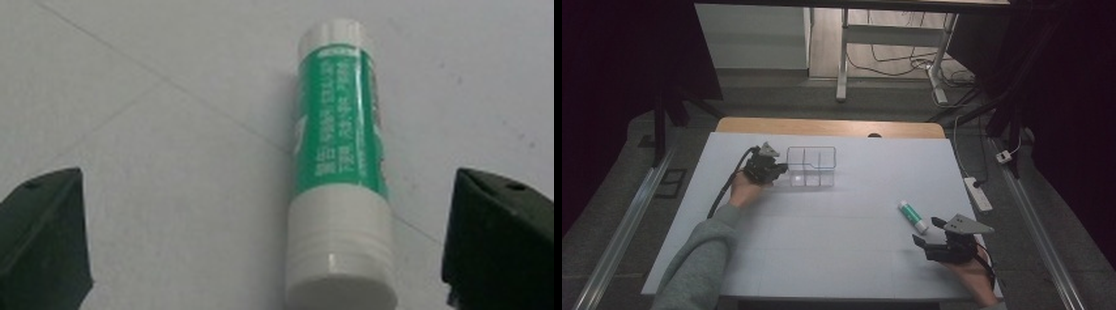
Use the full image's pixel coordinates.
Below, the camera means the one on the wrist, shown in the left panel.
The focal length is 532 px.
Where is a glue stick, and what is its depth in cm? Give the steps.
Location: (338, 183)
Endpoints: (294, 173), (382, 173)
Size in pixels = 382 - 294 = 88 px
Actual size ≈ 2.2 cm
Distance from the camera = focal length * actual size / size in pixels = 532 * 2.2 / 88 = 13.3 cm
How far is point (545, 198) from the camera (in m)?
0.085
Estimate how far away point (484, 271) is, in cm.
8.8
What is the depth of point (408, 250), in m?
0.150
